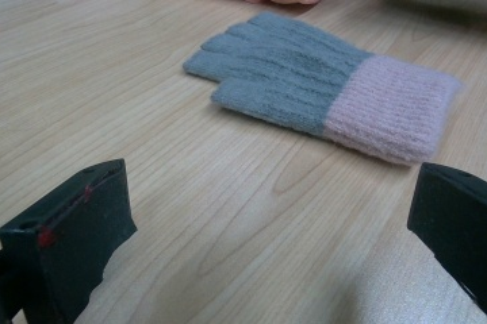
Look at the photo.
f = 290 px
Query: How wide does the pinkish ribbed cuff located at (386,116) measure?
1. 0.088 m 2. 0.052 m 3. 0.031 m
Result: 2
